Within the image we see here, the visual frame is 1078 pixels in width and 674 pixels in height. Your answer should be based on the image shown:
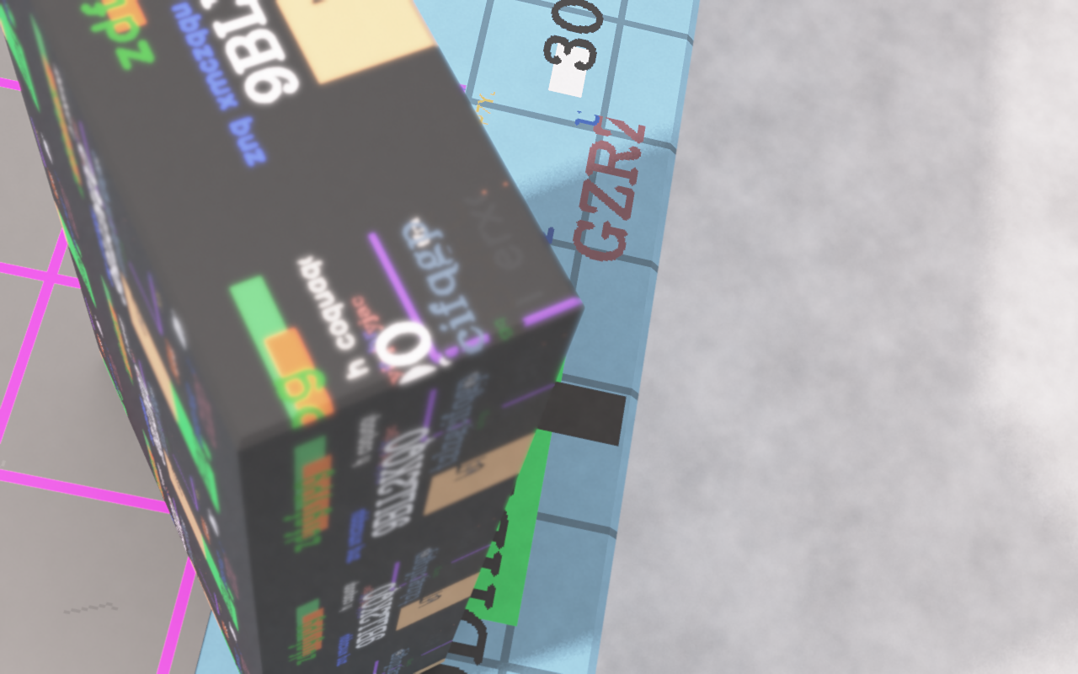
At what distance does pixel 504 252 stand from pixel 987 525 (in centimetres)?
92.6

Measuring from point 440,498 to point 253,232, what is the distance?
5.3cm

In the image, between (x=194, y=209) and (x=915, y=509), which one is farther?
(x=915, y=509)

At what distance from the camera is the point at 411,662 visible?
28.5 centimetres

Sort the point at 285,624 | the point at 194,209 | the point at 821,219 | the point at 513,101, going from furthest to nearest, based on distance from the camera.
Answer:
the point at 821,219, the point at 513,101, the point at 285,624, the point at 194,209

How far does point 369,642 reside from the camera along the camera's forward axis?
0.25 metres

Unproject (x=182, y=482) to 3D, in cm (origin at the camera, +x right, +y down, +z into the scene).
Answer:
(-5.5, 2.2, 23.1)

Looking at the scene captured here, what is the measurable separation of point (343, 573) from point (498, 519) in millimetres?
26

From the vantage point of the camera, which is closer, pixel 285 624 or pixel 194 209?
pixel 194 209

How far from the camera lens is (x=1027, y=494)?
3.378 ft

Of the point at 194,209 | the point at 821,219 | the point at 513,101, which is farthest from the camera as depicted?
the point at 821,219

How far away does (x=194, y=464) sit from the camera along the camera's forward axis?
0.19 m

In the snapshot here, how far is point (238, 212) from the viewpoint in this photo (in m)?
0.15

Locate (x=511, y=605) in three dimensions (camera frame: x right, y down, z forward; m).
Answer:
(-0.006, 0.055, 0.310)

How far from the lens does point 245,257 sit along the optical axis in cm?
14.8

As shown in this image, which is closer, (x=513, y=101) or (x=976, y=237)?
(x=513, y=101)

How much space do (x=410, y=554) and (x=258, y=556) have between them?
3.8cm

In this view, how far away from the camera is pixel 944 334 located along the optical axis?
1072 millimetres

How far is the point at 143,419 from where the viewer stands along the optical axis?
264 mm

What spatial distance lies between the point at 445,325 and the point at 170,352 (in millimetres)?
36

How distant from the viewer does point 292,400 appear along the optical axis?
0.14 m

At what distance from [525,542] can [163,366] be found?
0.15 metres

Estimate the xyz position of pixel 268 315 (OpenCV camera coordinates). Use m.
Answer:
(-0.026, -0.002, 0.146)
